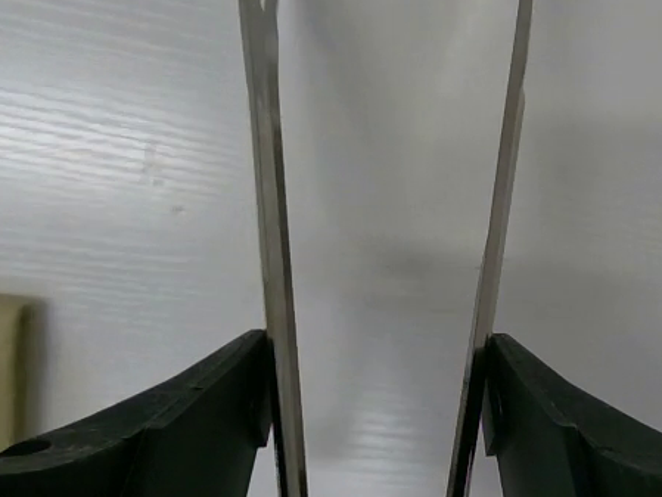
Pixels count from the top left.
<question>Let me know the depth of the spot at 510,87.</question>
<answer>7.7 in</answer>
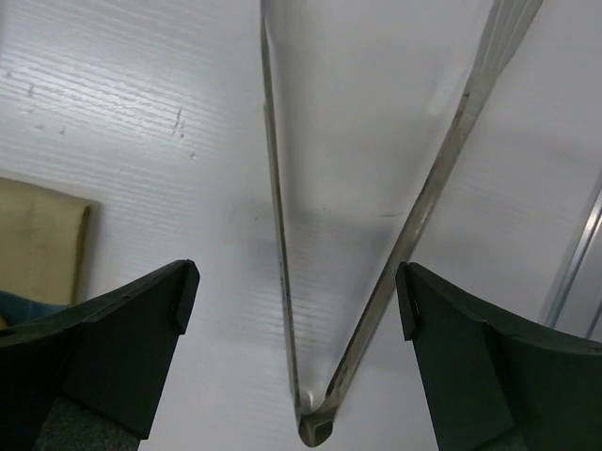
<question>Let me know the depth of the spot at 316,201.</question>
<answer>7.8 in</answer>
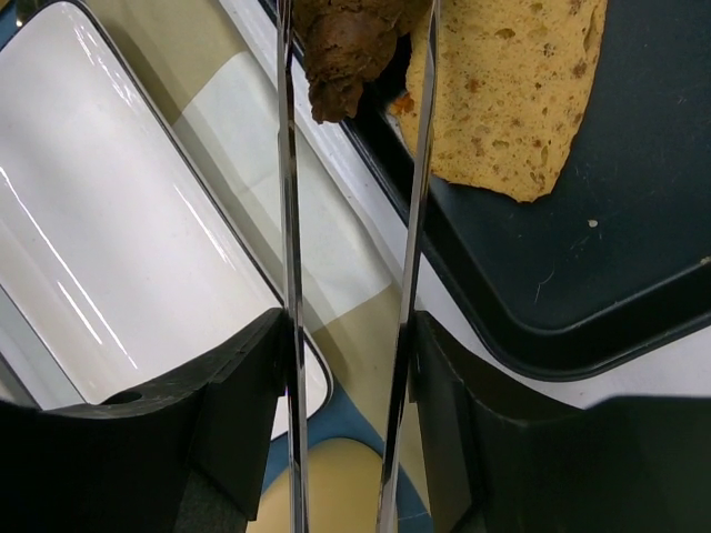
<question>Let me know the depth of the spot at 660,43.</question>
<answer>7.2 in</answer>
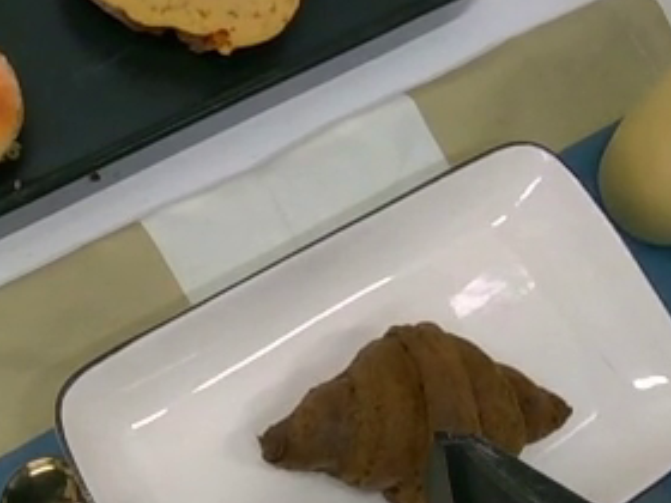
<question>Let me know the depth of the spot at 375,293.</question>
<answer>15.5 in</answer>
